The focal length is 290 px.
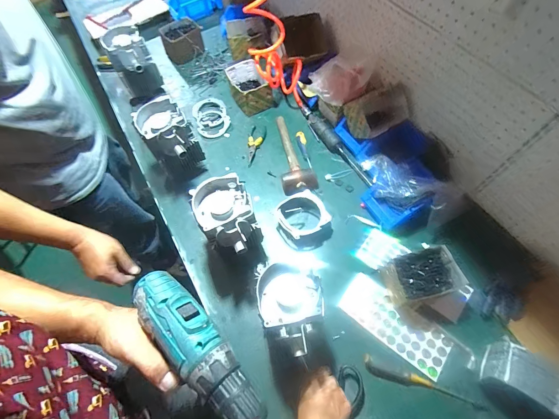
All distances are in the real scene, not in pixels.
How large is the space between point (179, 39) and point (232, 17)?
22.0 cm

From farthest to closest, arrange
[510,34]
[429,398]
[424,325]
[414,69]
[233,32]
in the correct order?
[233,32] > [414,69] > [424,325] > [429,398] > [510,34]

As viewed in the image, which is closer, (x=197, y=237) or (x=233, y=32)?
(x=197, y=237)

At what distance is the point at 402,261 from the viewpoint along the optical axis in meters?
0.656

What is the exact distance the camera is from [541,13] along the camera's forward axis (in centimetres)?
48.7

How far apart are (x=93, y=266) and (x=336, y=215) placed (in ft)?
1.940

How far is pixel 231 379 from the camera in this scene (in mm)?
260

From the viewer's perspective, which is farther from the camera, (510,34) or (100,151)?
(100,151)

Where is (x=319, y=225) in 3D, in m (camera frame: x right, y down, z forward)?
(0.101, 0.040, 0.724)

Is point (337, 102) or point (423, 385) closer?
point (423, 385)

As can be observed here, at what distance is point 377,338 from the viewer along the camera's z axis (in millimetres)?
635

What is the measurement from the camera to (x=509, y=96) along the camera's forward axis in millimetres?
592

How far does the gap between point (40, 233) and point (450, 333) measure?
869 mm

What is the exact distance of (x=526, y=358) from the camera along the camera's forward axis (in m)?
0.529

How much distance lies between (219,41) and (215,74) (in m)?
0.234

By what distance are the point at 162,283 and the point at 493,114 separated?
2.436 feet

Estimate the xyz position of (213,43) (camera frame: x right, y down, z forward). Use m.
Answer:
(-0.278, -0.702, 1.211)

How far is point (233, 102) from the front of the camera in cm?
101.5

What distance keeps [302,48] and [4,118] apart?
0.882 m

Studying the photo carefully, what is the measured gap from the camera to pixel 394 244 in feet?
2.447

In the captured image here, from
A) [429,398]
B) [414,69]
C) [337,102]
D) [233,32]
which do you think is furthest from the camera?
[233,32]

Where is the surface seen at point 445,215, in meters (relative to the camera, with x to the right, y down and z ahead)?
(0.420, 0.014, 0.727)

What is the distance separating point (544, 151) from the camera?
584 millimetres
